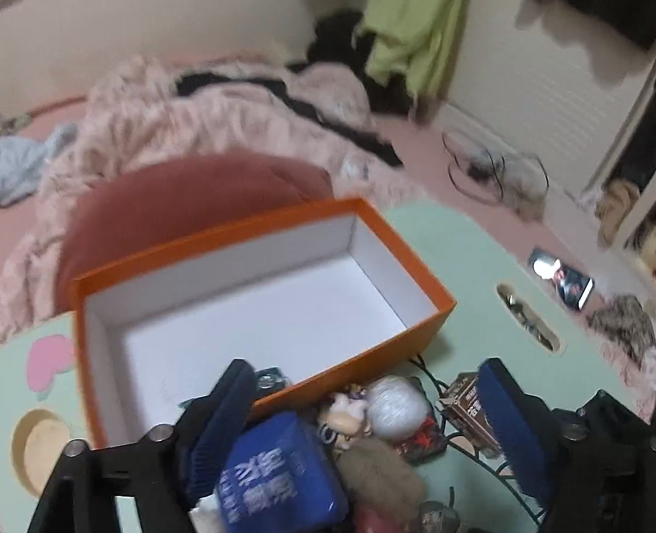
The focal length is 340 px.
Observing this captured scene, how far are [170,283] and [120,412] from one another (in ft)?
0.350

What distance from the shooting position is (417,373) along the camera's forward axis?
248 mm

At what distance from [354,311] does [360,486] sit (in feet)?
0.494

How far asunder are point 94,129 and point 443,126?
97.6 cm

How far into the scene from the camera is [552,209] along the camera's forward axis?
0.710 metres

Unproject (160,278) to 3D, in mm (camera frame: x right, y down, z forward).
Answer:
(-129, 9, 235)

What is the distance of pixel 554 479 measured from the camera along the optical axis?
0.049m

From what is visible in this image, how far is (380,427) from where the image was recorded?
17.5cm

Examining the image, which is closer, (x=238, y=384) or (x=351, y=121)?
(x=238, y=384)

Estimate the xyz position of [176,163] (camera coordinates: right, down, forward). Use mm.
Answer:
(-176, -117, 344)

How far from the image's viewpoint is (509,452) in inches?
2.74

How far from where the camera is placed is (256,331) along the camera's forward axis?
25.6 cm

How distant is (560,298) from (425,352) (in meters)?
0.452

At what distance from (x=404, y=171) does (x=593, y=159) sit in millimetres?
484

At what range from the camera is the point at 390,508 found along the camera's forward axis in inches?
5.97

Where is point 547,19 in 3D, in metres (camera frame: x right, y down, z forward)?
(0.532, -0.643, 0.536)

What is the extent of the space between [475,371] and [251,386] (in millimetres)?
217

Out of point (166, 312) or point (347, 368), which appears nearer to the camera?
point (347, 368)

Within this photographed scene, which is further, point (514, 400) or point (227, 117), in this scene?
point (227, 117)

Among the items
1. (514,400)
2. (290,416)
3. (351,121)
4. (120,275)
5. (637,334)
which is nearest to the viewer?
(514,400)

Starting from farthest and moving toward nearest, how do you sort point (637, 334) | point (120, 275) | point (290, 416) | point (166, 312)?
point (637, 334), point (166, 312), point (120, 275), point (290, 416)

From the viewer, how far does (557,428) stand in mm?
60

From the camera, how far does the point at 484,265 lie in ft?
1.116
